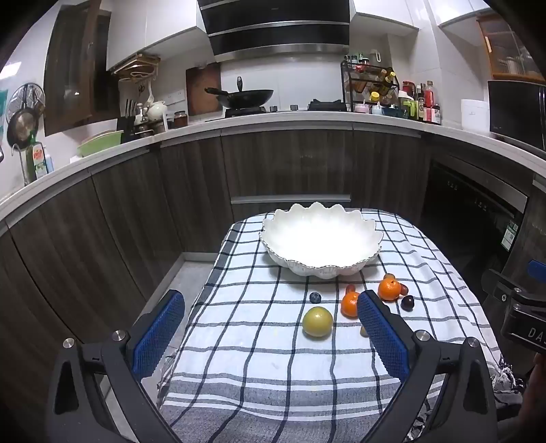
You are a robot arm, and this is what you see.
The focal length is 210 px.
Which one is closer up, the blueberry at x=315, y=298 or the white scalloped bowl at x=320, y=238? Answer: the blueberry
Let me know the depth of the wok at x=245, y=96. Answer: around 0.931 m
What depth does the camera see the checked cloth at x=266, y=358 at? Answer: around 0.276 m
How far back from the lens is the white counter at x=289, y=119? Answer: around 0.784 m
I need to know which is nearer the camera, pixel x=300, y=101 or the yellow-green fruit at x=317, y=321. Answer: the yellow-green fruit at x=317, y=321
